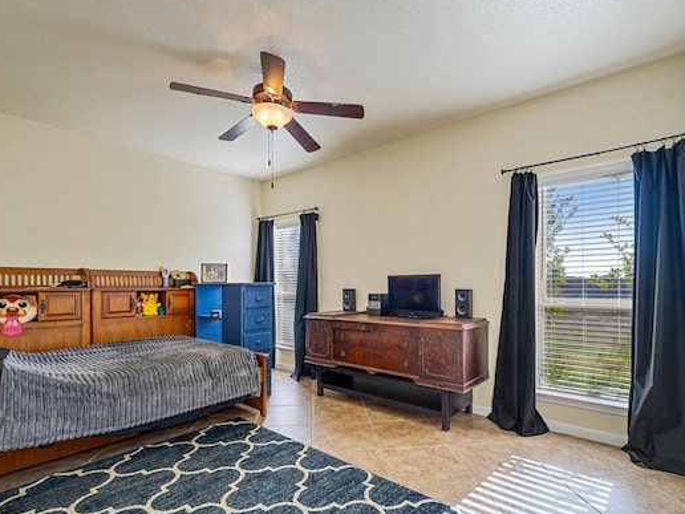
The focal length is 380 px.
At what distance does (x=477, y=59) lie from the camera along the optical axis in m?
2.66

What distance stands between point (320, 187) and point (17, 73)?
3.00 meters

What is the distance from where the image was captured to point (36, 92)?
10.3 ft

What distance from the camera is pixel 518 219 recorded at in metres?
3.13

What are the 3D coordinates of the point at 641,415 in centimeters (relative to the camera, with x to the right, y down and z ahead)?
(196, 104, 247)

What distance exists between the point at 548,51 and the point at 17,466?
14.4 feet

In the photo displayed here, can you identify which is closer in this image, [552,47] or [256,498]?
[256,498]

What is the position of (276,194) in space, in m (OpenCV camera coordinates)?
(-0.94, -0.89, 5.52)

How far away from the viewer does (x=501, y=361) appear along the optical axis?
319 centimetres

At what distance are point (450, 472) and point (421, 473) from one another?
0.62 ft

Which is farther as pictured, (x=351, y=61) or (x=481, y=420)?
(x=481, y=420)

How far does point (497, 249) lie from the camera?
3365 millimetres

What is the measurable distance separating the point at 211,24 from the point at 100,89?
55.2 inches

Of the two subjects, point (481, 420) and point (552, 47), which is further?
point (481, 420)

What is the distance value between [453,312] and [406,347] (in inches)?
24.7

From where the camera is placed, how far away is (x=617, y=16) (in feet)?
7.30

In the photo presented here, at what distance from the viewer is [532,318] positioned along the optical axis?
3.05m

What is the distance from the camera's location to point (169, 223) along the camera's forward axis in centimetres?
471

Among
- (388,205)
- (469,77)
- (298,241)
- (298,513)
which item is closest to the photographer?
(298,513)

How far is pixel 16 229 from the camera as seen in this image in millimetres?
3583

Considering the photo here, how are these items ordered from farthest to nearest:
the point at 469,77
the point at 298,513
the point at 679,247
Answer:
the point at 469,77 → the point at 679,247 → the point at 298,513

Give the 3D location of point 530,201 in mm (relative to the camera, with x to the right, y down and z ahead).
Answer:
(1520, -447, 3093)

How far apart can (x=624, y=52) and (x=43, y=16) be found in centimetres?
361
